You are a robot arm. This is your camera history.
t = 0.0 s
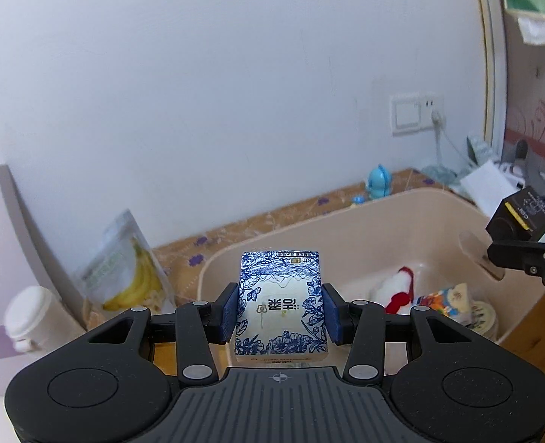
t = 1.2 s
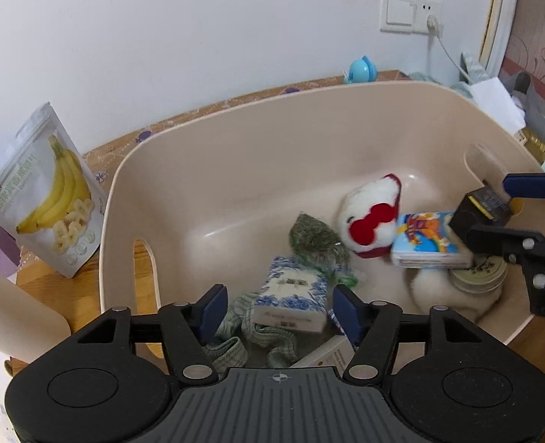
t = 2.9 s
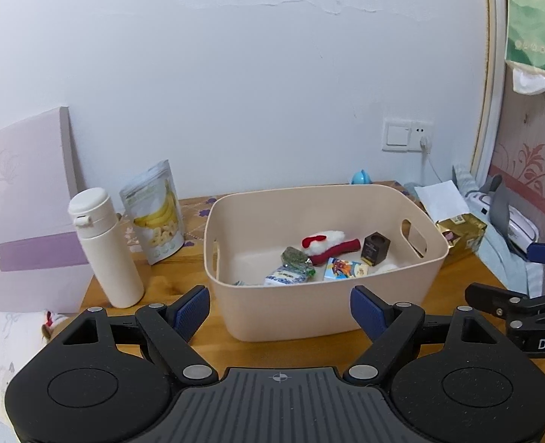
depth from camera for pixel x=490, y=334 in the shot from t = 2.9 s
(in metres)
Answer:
0.064 meters
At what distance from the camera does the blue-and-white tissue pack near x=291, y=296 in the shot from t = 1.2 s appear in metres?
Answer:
0.182 meters
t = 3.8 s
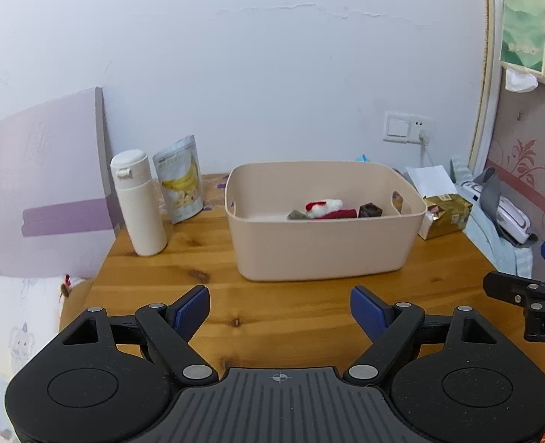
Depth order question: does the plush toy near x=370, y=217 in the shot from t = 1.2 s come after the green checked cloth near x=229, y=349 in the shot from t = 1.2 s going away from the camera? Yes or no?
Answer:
yes
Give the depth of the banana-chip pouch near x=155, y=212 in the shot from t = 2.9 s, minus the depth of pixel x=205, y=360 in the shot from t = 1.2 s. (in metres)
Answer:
0.384 meters
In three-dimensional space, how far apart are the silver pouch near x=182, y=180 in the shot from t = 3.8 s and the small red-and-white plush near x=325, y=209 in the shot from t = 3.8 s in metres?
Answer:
0.284 meters
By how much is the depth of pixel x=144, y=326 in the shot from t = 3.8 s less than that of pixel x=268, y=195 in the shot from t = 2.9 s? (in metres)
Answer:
0.349 meters
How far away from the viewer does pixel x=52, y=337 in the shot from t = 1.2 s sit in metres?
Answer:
0.183 meters
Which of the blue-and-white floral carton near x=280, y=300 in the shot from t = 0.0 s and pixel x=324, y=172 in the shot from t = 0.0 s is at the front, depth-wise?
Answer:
the blue-and-white floral carton near x=280, y=300 in the shot from t = 0.0 s
